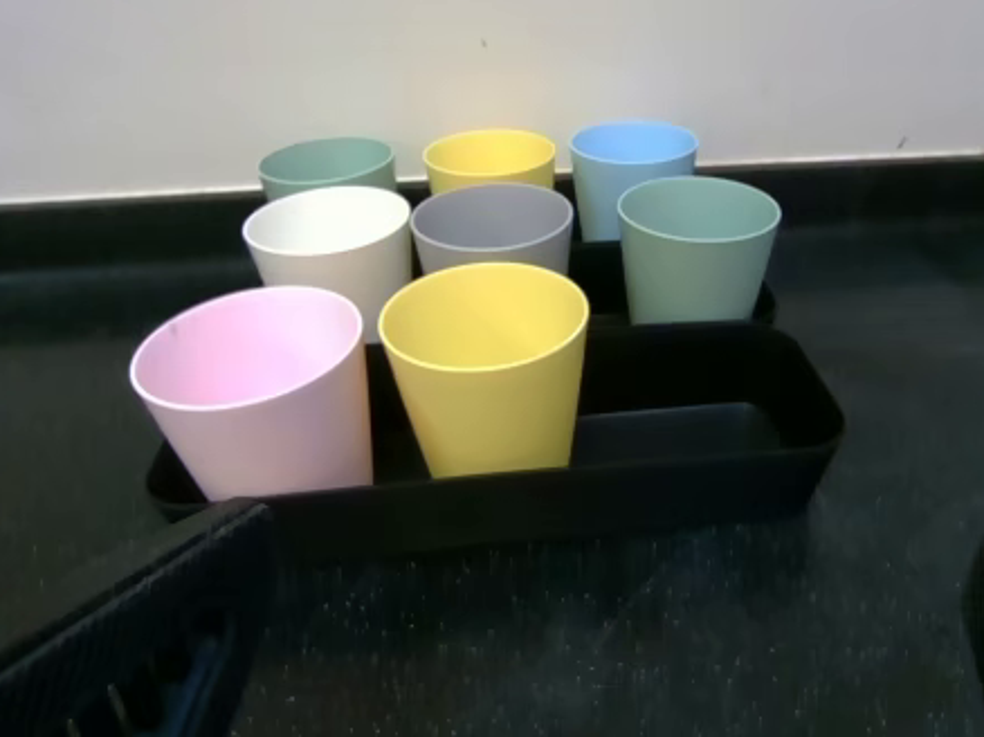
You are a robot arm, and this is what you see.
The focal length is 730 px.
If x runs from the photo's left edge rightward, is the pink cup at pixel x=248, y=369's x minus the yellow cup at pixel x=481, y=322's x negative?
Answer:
yes
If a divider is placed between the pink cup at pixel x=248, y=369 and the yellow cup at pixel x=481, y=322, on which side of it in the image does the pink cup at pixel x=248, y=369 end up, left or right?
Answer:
left
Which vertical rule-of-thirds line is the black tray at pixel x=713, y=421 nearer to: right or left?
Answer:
right
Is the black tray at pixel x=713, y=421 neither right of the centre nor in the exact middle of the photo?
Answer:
no
